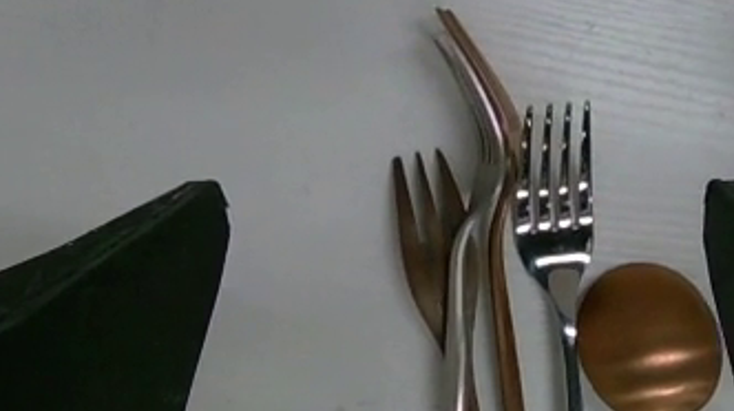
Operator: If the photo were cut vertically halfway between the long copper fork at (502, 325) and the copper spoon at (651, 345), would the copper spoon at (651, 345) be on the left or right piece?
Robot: right
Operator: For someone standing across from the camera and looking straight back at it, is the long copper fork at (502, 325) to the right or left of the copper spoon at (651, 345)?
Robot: right
